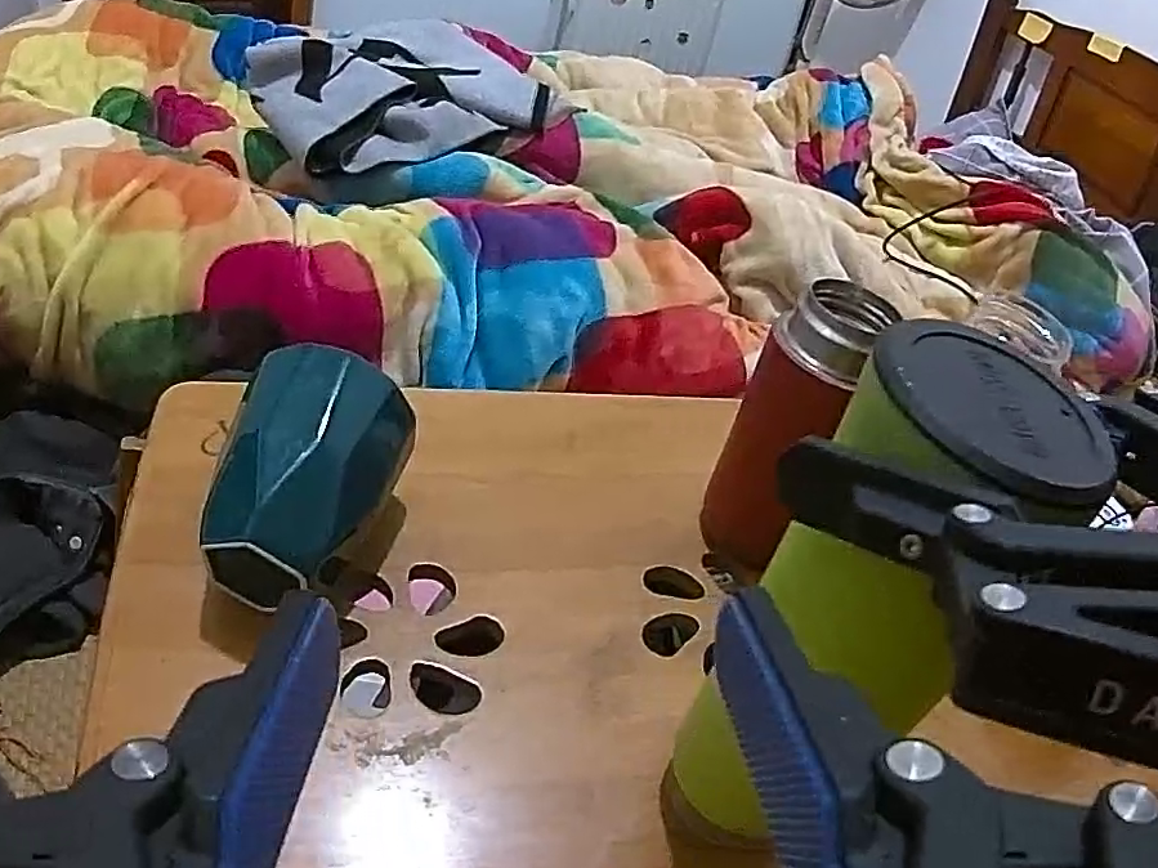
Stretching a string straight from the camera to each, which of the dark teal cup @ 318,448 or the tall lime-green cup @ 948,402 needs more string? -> the dark teal cup
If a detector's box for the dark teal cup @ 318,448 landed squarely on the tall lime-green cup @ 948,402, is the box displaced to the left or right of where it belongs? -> right
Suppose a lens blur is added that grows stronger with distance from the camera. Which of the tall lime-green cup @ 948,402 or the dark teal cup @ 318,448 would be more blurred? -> the dark teal cup
